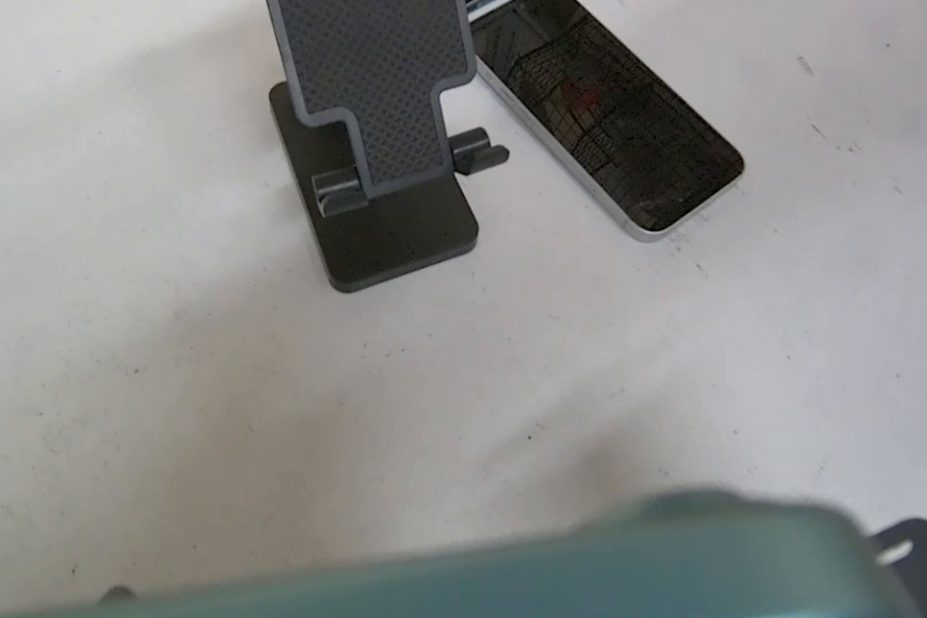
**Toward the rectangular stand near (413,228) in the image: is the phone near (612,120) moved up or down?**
Down

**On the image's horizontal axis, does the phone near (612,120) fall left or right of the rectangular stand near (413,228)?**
Right

